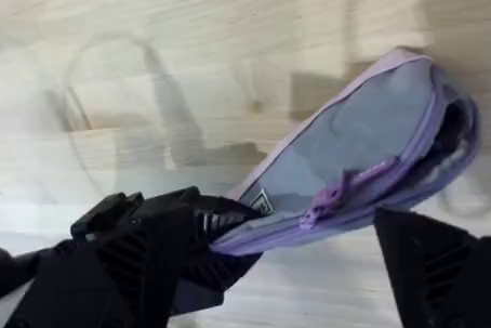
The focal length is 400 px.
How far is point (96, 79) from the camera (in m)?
0.38
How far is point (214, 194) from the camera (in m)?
0.40
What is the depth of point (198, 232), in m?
0.30
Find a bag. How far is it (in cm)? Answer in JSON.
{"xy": [375, 153], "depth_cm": 22.4}
